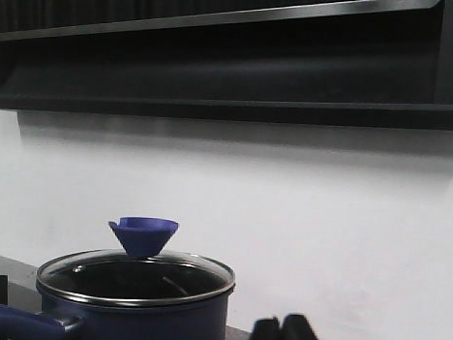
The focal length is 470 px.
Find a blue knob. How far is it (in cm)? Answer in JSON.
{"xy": [143, 236], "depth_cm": 41.1}
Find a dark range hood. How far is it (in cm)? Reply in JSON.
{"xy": [233, 58], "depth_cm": 63.9}
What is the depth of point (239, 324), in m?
0.731
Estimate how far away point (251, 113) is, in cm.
61.3
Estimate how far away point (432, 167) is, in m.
0.565
